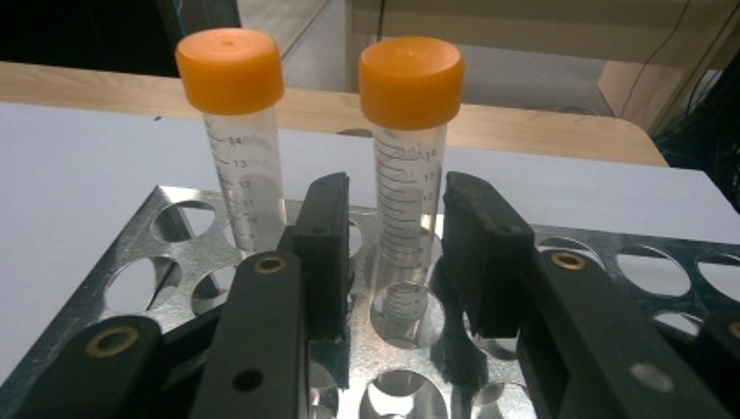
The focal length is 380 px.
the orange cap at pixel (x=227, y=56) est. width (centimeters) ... 2.0
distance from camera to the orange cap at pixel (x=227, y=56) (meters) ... 0.075
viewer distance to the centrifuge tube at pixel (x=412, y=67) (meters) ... 0.062
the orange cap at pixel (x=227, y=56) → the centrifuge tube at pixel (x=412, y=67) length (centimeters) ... 3.8
